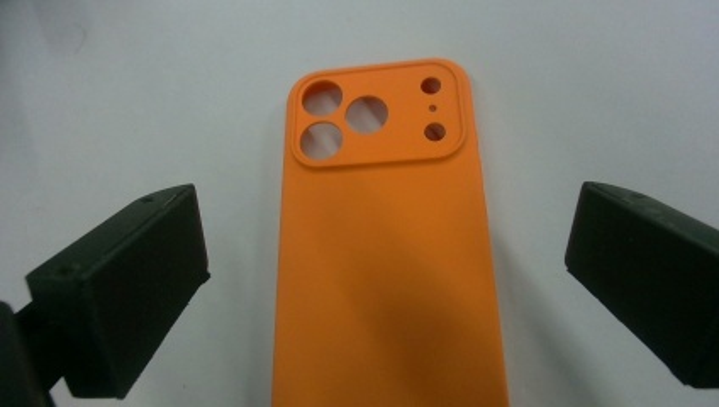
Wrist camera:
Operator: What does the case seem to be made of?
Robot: Plastic or silicone
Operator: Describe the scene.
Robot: An orange phone case lies on a plain, pale surface, with round holes in the raised panel at its top. Two dark gripper fingers reach in from the left and right sides of the view.
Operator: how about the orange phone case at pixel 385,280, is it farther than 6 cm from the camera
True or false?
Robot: True.
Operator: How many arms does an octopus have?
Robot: Eight
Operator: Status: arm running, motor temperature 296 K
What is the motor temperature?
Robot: The motor temperature is 296 K.
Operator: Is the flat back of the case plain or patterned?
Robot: Plain, with no pattern
